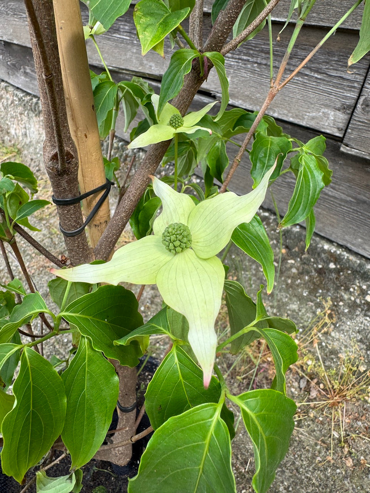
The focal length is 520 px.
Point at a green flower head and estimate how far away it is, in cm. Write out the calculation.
Location: (181, 259)
Endpoints: (162, 295), (270, 168)
Span in pixels = √((270 - 162)² + (295 - 168)²) = 167 px
Real span ≈ 8.9 cm
Distance from the camera = focal length · real span / span in pixels = 520 · 8.9 / 167 = 27.7 cm
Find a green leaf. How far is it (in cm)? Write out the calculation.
Location: (88, 403)
Endpoints: (81, 466), (89, 340)
Span in pixels = √((89 - 81)² + (466 - 340)²) = 126 px
Real span ≈ 7.4 cm
Distance from the camera = focal length · real span / span in pixels = 520 · 7.4 / 126 = 30.5 cm
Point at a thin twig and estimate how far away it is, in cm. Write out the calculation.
Location: (128, 440)
Endpoints: (99, 449), (153, 430)
Span in pixels = √((153 - 99)² + (449 - 430)²) = 57 px
Real span ≈ 4.9 cm
Distance from the camera = focal length · real span / span in pixels = 520 · 4.9 / 57 = 44.7 cm
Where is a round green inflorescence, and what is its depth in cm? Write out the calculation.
Location: (176, 237)
Endpoints: (171, 252), (182, 223)
Span in pixels = √((182 - 171)² + (252 - 223)²) = 31 px
Real span ≈ 1.7 cm
Distance from the camera = focal length · real span / span in pixels = 520 · 1.7 / 31 = 28.5 cm
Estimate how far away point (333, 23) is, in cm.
61.6
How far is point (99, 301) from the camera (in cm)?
31.5
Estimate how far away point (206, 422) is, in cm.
27.6
